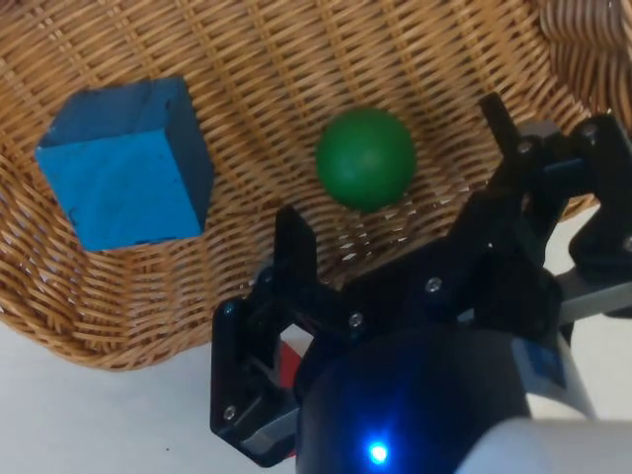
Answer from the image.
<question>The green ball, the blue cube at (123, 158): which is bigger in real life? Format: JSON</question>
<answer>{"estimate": "blue cube"}</answer>
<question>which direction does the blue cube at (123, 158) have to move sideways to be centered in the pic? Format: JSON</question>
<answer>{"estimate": "right"}</answer>
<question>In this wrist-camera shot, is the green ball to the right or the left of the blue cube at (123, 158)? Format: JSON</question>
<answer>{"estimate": "right"}</answer>
